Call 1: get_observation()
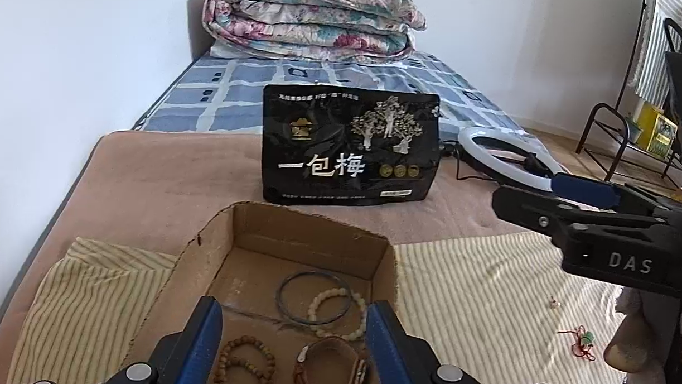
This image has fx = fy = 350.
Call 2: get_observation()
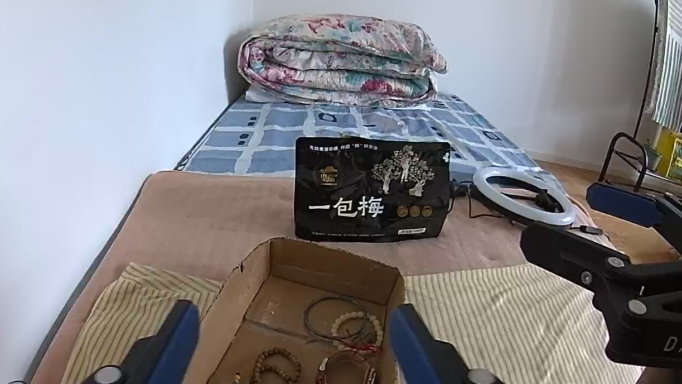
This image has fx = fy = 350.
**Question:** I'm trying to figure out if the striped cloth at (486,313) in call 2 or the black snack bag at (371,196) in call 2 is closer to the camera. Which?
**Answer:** the striped cloth

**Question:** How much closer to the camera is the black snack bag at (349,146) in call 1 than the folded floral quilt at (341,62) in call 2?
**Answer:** 67.9 cm

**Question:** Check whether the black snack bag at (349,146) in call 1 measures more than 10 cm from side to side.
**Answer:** yep

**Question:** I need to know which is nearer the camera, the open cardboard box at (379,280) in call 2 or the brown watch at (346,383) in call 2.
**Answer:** the brown watch

